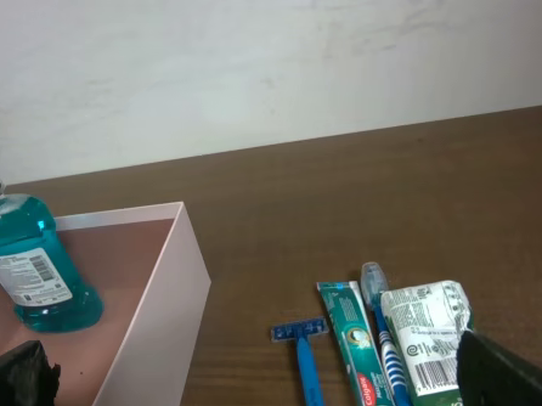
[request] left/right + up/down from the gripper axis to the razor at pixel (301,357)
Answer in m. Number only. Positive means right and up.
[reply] [0.043, -0.128]
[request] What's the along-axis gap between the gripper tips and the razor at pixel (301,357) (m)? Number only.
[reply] 0.134
